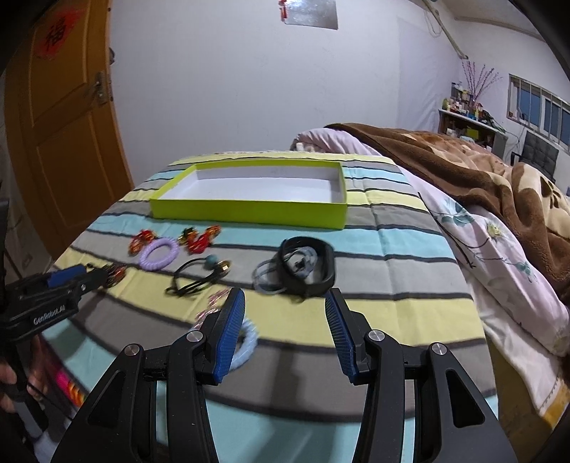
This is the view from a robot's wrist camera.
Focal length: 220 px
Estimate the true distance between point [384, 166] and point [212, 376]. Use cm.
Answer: Approx. 47.8 cm
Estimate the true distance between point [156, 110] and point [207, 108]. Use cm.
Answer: Approx. 32.6 cm
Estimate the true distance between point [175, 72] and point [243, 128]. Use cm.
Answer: Approx. 59.7 cm
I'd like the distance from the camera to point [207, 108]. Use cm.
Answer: Approx. 111.0 cm
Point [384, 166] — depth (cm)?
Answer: Approx. 42.0 cm
